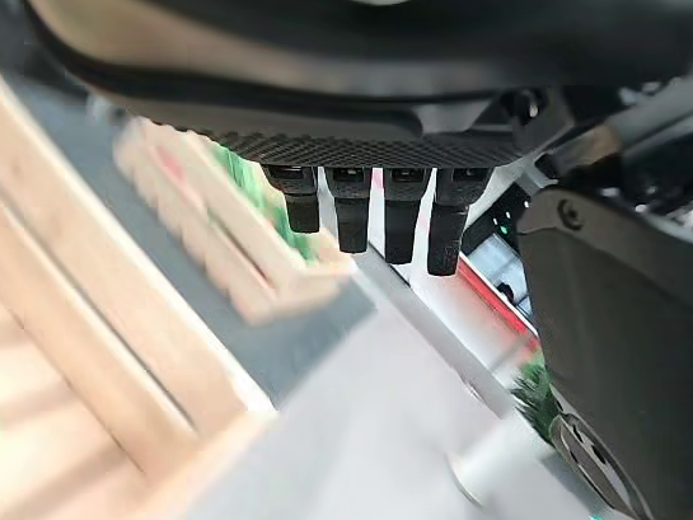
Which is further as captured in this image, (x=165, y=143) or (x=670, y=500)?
(x=165, y=143)

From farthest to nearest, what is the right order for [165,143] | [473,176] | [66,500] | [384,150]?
[165,143] > [66,500] > [473,176] > [384,150]

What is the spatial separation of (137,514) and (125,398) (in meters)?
0.165

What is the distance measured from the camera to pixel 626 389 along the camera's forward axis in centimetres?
6.4

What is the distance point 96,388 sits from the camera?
1.120ft

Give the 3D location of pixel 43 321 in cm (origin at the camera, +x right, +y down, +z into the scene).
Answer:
(-27.0, 5.5, 35.7)

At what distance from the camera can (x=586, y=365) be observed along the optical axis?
71mm

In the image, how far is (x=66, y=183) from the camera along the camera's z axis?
1.187 feet

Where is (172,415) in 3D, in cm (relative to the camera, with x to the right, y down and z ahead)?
(-14.5, 13.0, 32.4)

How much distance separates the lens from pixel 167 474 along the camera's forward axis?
31.6 cm

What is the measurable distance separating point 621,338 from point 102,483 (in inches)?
14.41

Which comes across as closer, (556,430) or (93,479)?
(556,430)

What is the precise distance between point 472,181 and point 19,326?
1.367 ft

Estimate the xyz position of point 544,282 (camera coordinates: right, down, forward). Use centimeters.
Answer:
(3.9, 0.5, 7.4)

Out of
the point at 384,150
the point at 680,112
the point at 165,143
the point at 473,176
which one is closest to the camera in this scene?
the point at 680,112

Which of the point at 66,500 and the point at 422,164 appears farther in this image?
the point at 66,500

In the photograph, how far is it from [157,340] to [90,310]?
0.068 meters

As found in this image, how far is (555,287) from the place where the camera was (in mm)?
71

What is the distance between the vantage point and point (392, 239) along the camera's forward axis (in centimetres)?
16.6

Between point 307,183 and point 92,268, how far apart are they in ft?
0.990

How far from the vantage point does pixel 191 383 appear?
0.323 meters

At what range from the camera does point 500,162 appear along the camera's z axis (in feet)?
0.263
